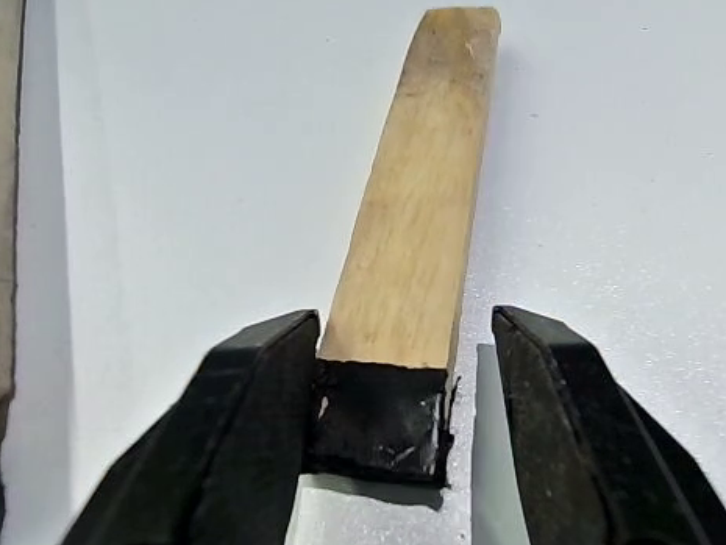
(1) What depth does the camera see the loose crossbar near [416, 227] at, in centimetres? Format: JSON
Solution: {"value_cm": 11.0}
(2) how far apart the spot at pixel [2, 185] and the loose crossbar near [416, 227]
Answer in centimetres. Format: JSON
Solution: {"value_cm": 12.3}
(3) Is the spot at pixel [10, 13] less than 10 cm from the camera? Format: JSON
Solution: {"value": false}
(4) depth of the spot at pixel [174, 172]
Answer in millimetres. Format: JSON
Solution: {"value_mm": 149}
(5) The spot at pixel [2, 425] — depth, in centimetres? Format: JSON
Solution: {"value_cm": 11.5}
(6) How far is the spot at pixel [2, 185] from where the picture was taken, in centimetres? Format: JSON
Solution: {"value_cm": 14.6}
